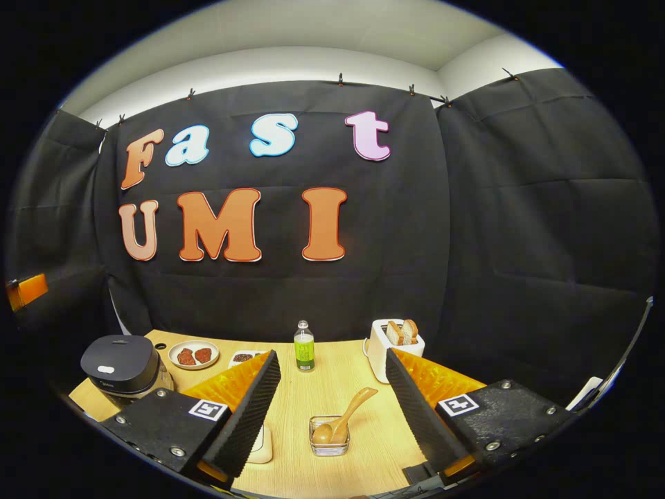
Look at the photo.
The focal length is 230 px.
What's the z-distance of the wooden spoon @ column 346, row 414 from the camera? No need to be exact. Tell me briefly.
In this image, the depth of the wooden spoon @ column 346, row 414 is roughly 0.30 m.
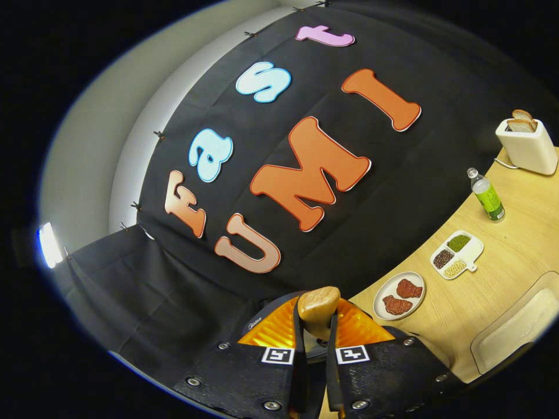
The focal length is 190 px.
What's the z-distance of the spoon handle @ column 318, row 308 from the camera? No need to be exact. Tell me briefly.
In this image, the depth of the spoon handle @ column 318, row 308 is roughly 0.10 m.
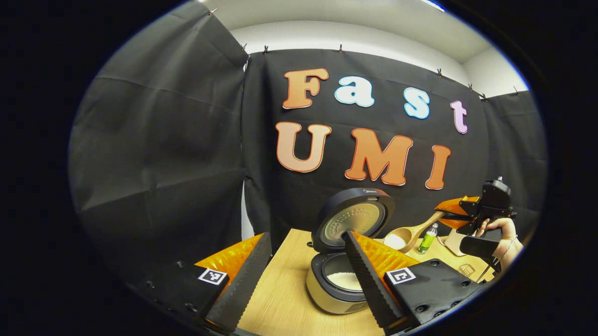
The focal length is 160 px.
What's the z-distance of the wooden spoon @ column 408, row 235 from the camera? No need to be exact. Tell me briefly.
In this image, the depth of the wooden spoon @ column 408, row 235 is roughly 0.28 m.
